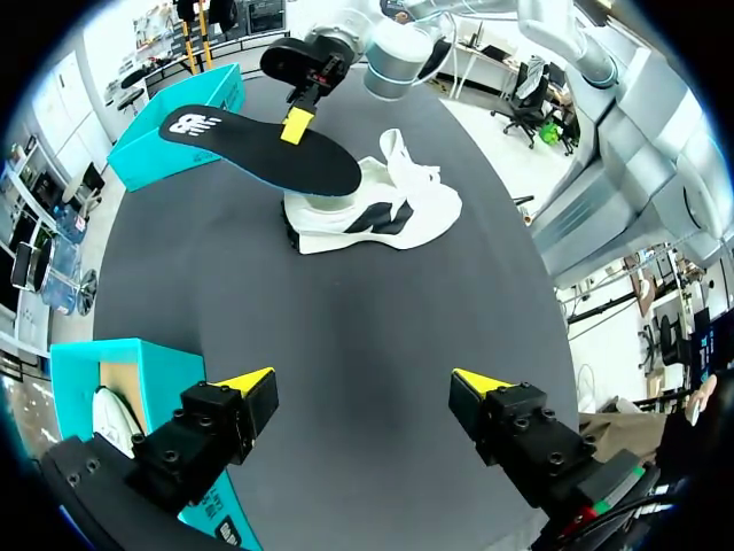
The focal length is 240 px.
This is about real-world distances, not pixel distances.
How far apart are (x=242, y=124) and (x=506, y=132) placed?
3017 millimetres

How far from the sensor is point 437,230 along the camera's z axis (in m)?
0.375

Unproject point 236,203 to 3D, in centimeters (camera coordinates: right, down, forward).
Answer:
(-23.5, -14.2, 38.3)

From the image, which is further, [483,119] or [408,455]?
[483,119]

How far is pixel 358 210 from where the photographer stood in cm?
30.5

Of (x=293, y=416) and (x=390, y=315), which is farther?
(x=390, y=315)

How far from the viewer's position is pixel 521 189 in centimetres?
168.7

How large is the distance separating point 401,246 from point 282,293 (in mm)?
195

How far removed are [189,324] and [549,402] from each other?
0.637m

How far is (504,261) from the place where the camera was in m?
0.409

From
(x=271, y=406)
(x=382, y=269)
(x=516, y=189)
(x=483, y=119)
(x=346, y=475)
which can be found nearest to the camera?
(x=271, y=406)

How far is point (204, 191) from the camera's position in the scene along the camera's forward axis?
38.7 cm

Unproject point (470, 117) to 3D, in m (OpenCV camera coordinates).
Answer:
(1.183, -1.834, 2.072)

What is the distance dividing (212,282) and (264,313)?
0.105 m

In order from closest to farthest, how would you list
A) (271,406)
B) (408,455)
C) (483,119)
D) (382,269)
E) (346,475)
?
(271,406)
(346,475)
(408,455)
(382,269)
(483,119)

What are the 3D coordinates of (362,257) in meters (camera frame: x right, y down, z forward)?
(-0.003, -0.036, 0.372)

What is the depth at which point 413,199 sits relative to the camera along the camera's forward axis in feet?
1.089

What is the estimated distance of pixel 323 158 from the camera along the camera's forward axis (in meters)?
0.253

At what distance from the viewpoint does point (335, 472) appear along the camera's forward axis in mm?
250

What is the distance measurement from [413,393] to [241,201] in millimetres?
428

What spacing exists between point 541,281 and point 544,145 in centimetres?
337.5

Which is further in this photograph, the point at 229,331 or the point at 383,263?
the point at 383,263

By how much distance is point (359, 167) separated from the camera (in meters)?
0.285
